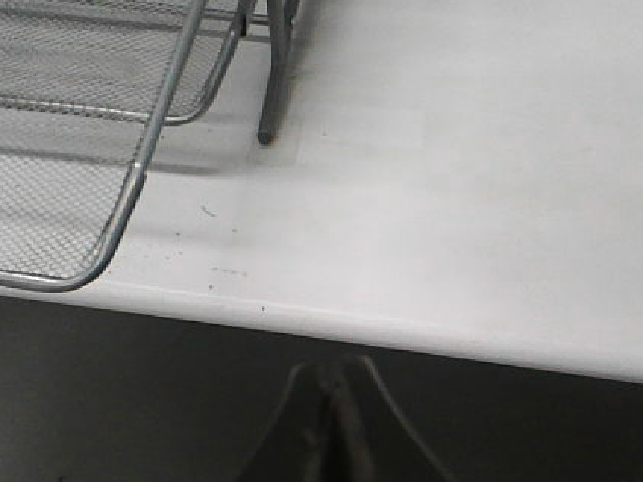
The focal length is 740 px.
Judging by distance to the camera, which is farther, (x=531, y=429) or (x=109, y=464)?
(x=109, y=464)

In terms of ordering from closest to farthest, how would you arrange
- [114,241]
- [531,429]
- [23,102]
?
[114,241], [23,102], [531,429]

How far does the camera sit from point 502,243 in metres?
0.418

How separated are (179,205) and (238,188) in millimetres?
36

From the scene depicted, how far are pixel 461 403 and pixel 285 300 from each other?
0.586 metres

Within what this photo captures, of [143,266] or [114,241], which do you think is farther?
[143,266]

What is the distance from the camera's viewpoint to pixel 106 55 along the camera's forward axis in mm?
500

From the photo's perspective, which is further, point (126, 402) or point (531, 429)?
point (126, 402)

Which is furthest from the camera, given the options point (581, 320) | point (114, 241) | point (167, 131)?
point (167, 131)

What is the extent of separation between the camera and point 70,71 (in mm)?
494

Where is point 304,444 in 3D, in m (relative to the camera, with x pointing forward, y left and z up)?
(0.088, 0.002, -0.024)

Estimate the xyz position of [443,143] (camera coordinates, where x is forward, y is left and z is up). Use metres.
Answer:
(0.455, -0.075, 0.060)

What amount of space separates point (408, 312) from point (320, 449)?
12.38 inches

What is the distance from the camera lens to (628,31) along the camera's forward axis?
0.496 m

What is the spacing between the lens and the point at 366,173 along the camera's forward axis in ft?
1.466

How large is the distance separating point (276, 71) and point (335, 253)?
0.134m

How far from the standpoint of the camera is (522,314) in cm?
39.5

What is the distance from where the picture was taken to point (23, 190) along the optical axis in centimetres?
45.2

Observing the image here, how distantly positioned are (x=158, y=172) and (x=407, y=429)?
38.5 cm

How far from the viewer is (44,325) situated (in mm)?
1201

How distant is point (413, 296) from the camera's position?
40.3 cm

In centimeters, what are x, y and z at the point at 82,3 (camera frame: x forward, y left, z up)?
(52.5, 16.8, 16.8)

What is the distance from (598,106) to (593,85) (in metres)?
0.018
